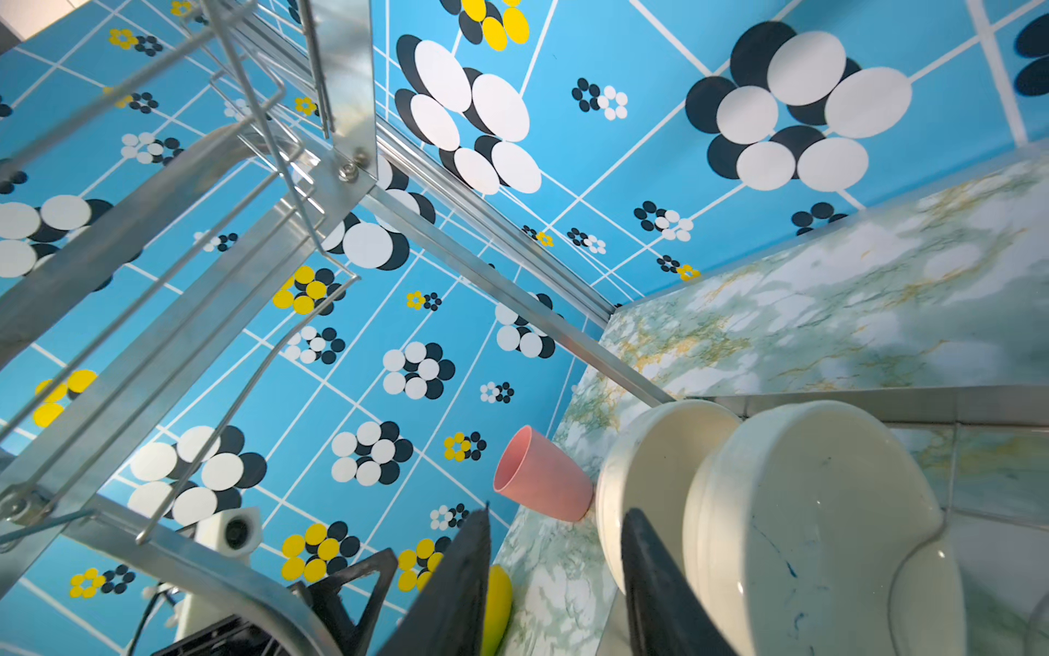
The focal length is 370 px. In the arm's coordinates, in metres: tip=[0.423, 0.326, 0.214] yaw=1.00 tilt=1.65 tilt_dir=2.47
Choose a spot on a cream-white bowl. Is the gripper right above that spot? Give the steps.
Cream-white bowl: pixel (657, 454)
Where the gripper would land: below the image
Offset right in the image ≈ 0.000 m
Offset up in the image ≈ 0.091 m
Image right, in the arm's axes = (cos(yaw), sin(yaw)) = (cos(1.00), sin(1.00)) = (0.540, 0.841)
Image up, in the arm's axes = (-sin(yaw), cos(yaw)) = (-0.841, 0.540)
Move = offset right · image right + offset up · image up = 0.000 · (0.540, 0.841) + 0.091 · (-0.841, 0.540) = (-0.077, 0.049) m
Goal = tip + move = (0.423, 0.326) + (-0.077, 0.049) = (0.346, 0.375) m
Distance to move = √((-0.077)² + 0.049²) = 0.091 m
Lined up (within 0.02 m)? 0.091 ≥ 0.02, so no
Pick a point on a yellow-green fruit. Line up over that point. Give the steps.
Yellow-green fruit: pixel (500, 593)
Where the gripper would land: below the image
Offset right in the image ≈ -0.315 m
Offset up in the image ≈ 0.245 m
Image right, in the arm's axes = (cos(yaw), sin(yaw)) = (cos(1.00), sin(1.00)) = (0.540, 0.841)
Image up, in the arm's axes = (-sin(yaw), cos(yaw)) = (-0.841, 0.540)
Move = offset right · image right + offset up · image up = -0.315 · (0.540, 0.841) + 0.245 · (-0.841, 0.540) = (-0.376, -0.133) m
Goal = tip + move = (0.423, 0.326) + (-0.376, -0.133) = (0.047, 0.193) m
Distance to move = √((-0.376)² + (-0.133)²) = 0.399 m
Lined up before the move (within 0.02 m)? 0.399 ≥ 0.02, so no
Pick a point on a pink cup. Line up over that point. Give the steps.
Pink cup: pixel (541, 476)
Where the gripper would land: below the image
Offset right in the image ≈ -0.171 m
Offset up in the image ≈ 0.267 m
Image right, in the arm's axes = (cos(yaw), sin(yaw)) = (cos(1.00), sin(1.00)) = (0.540, 0.841)
Image up, in the arm's axes = (-sin(yaw), cos(yaw)) = (-0.841, 0.540)
Move = offset right · image right + offset up · image up = -0.171 · (0.540, 0.841) + 0.267 · (-0.841, 0.540) = (-0.317, 0.000) m
Goal = tip + move = (0.423, 0.326) + (-0.317, 0.000) = (0.106, 0.326) m
Distance to move = √((-0.317)² + 0.000²) = 0.317 m
Lined up before the move (within 0.02 m)? 0.317 ≥ 0.02, so no
